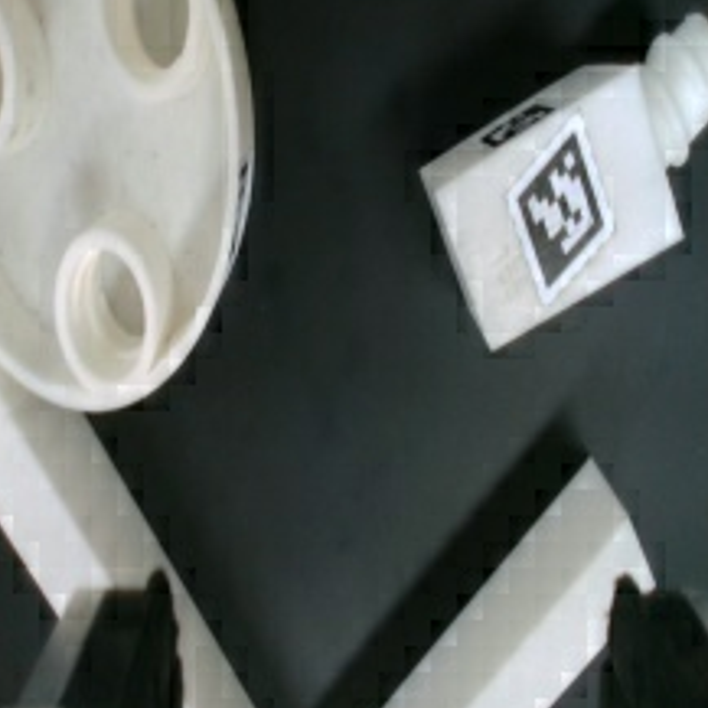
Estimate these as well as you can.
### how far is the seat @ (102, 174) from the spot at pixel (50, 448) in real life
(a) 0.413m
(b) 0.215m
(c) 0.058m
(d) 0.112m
c

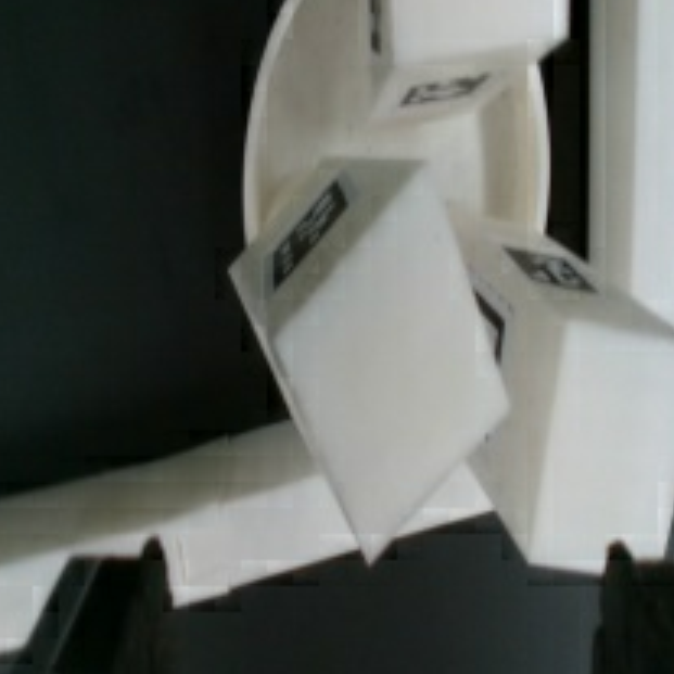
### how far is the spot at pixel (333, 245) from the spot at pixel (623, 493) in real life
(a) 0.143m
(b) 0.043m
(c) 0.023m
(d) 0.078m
d

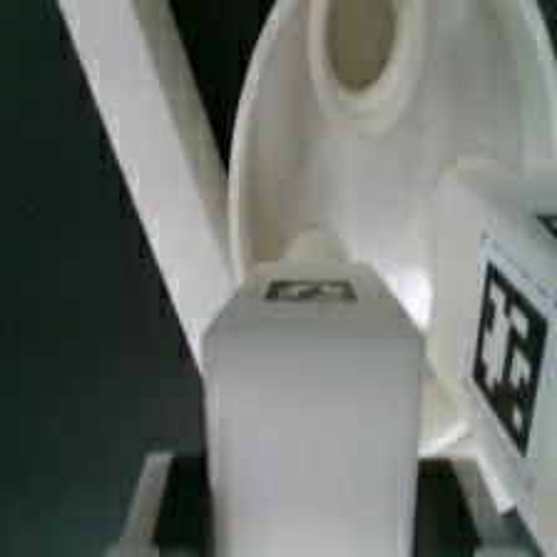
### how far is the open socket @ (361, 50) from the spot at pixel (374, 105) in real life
0.012m

